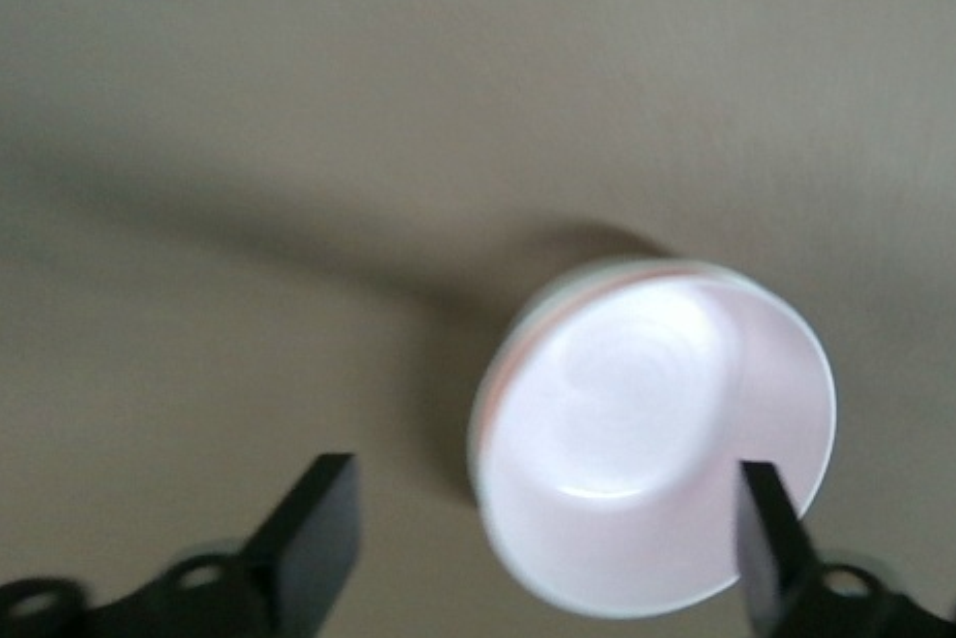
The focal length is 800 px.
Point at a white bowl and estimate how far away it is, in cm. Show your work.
Location: (643, 374)
Endpoints: (652, 261), (652, 614)
Apparent size = 614 - 261 = 353 px
Real size: about 10.9 cm
Distance from the camera = focal length * real size / apparent size = 800 * 10.9 / 353 = 24.7 cm
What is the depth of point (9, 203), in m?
0.234
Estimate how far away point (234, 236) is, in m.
0.249
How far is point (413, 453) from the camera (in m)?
0.276
